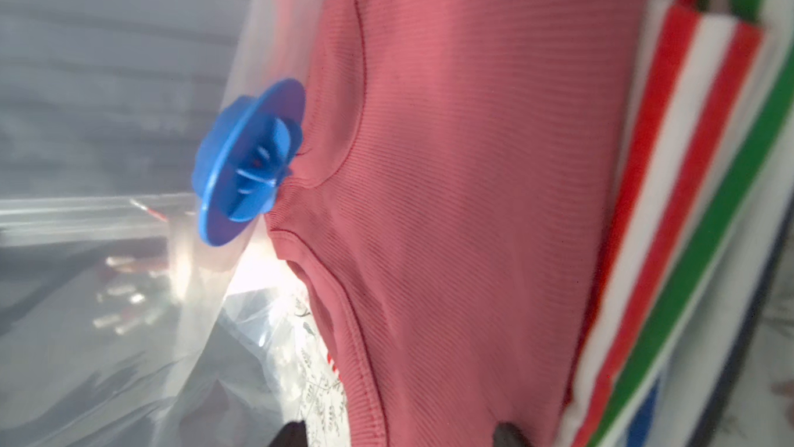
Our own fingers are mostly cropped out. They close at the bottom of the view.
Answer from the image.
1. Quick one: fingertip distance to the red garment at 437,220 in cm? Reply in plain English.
The gap between the jaw tips and the red garment at 437,220 is about 6 cm.
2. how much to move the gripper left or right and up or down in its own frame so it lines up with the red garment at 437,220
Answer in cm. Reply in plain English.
The in-plane displacement from the gripper axis to the red garment at 437,220 amounts to 1 cm right and 3 cm up.
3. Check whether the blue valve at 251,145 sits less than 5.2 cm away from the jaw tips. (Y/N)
N
